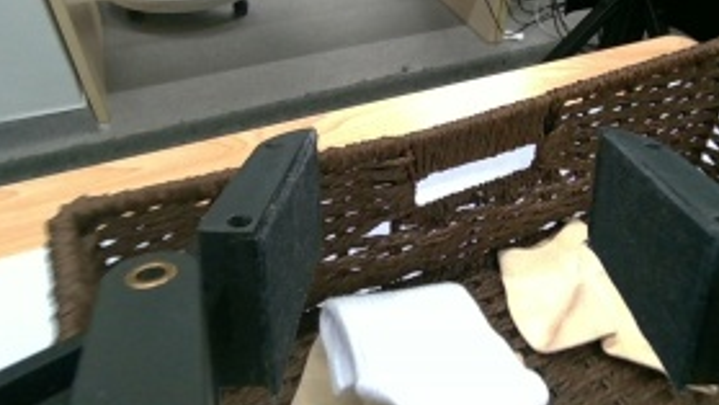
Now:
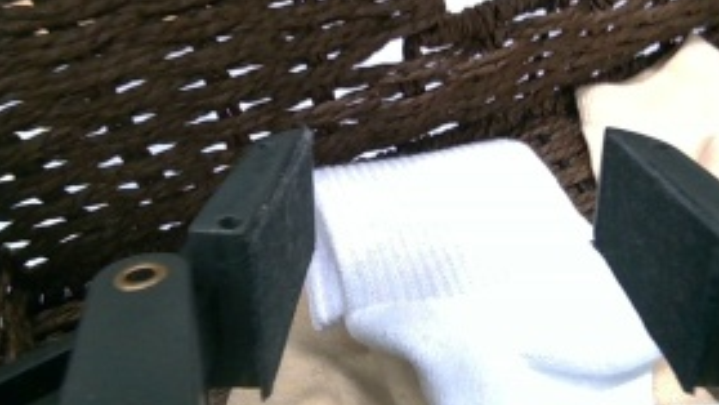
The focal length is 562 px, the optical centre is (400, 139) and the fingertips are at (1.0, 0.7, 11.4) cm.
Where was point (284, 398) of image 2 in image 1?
out of view
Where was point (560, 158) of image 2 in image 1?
[487, 297]
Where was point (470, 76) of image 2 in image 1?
[429, 243]
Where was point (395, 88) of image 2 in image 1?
[384, 249]
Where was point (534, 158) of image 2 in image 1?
[470, 295]
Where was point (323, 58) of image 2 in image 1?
[345, 231]
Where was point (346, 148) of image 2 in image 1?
[351, 285]
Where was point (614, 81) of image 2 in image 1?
[524, 246]
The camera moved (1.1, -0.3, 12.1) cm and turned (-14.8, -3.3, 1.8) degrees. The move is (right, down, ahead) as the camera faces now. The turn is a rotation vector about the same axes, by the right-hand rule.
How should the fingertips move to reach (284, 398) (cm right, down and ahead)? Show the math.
Match in image 1: out of view, so can't triangulate
Depth: about 14.7 cm
Right of the camera = (x - centre x) * depth / focal length = (284 - 400) * 14.7 / 562 = -3.0 cm
Down from the camera = (y - centre y) * depth / focal length = (398 - 139) * 14.7 / 562 = 6.8 cm
Offset = (right, down, depth) - fingertips = (-3.0, 6.8, 14.7) - (1.0, 0.7, 11.4) = (-4.0, 6.1, 3.3) cm
Between the fingers? no
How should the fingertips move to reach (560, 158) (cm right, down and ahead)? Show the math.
Match in image 1: (487, 297)
Lens distortion: small
Corrected for the turn = (487, 297) rotated by (14.8, 3.3, -1.8) degrees = (519, 145)
Disparity in x = 519 - 560 = -41 px
Pixels from centre = 519 - 400 = 119 px
Depth = (focal length * move right - pixels from centre * move ahead) / disparity = (562 * 1.1 - 119 * 12.1) / (-41) = (618.2 - 1439.9) / (-41) = -821.7 / (-41) = 20.0 cm
Right of the camera = (x - centre x) * depth / focal length = (560 - 400) * 20.0 / 562 = 5.7 cm
Down from the camera = (y - centre y) * depth / focal length = (158 - 139) * 20.0 / 562 = 0.7 cm
Offset = (right, down, depth) - fingertips = (5.7, 0.7, 20.0) - (1.0, 0.7, 11.4) = (4.7, 0.0, 8.6) cm
Between the fingers? no
